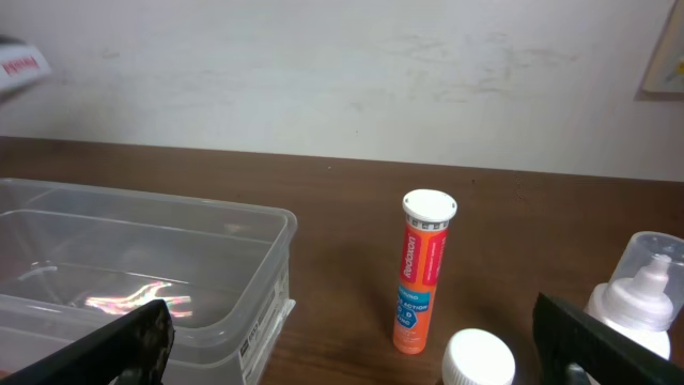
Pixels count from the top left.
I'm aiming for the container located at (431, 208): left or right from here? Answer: Right.
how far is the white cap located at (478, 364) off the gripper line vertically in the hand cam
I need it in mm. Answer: 58 millimetres down.
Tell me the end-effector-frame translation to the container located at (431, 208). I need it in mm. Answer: 57 millimetres right, 29 millimetres down, 123 millimetres forward.
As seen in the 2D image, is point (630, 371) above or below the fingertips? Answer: Below.
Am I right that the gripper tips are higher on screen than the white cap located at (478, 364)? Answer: Yes.
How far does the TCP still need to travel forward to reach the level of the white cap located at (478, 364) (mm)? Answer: About 33 millimetres.
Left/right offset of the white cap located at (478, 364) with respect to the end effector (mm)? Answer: 60 millimetres right.
